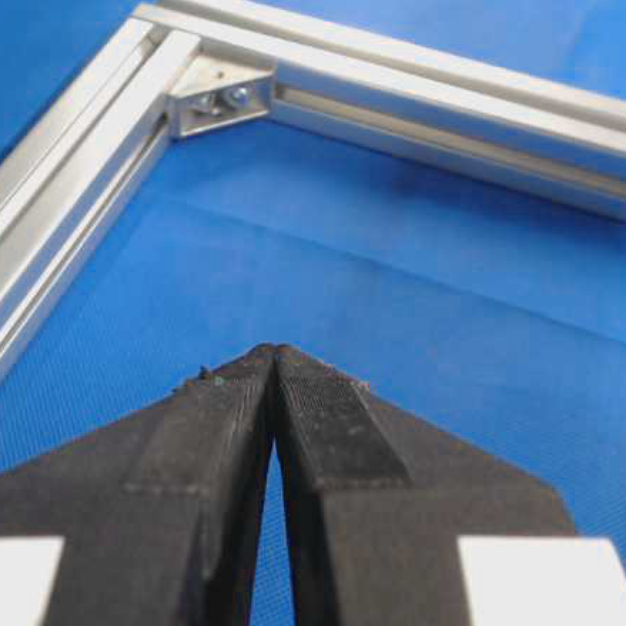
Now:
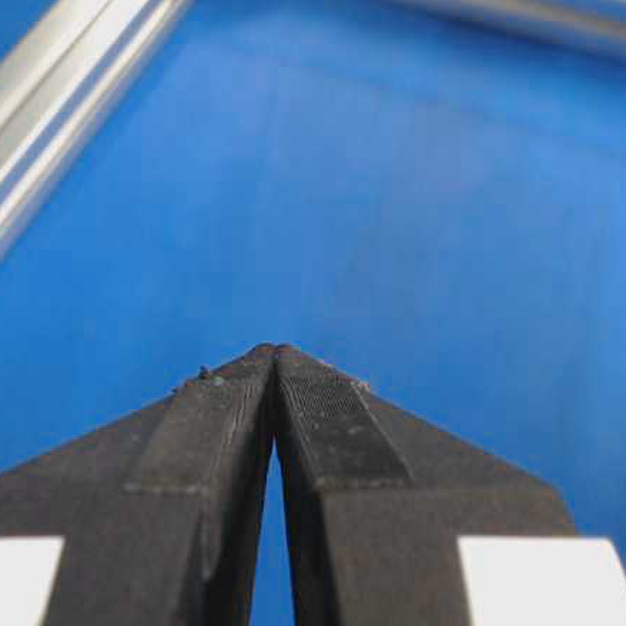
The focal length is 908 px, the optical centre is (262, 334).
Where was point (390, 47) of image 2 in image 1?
[395, 219]
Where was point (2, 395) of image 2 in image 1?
out of view
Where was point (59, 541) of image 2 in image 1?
on the gripper
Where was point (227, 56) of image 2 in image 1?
[201, 231]
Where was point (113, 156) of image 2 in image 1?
[57, 371]
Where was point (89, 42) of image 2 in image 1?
[31, 227]
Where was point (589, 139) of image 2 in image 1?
out of view
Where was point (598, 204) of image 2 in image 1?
out of view
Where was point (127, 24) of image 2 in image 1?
[79, 204]
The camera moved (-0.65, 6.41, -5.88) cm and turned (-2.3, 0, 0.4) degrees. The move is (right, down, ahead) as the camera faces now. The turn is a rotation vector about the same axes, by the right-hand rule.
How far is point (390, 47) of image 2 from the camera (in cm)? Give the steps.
Match in image 1: (395, 219)
Lens distortion: small
Corrected for the turn = (395, 219) rotated by (2.3, 0, -0.4) degrees = (395, 181)
Parallax in y = 181 - 47 = 134 px
Pixels from centre = 181 - 334 = -153 px
Depth = (focal length * move down - pixels from centre * move ahead) / parallax = (908 * 6.41 - (-153) * (-5.88)) / 134 = (5820.28 - 899.64) / 134 = 4920.64 / 134 = 36.7 cm
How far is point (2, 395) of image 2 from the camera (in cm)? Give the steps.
Match in image 1: out of view, so can't triangulate
Depth by eye ≈ 26.4 cm
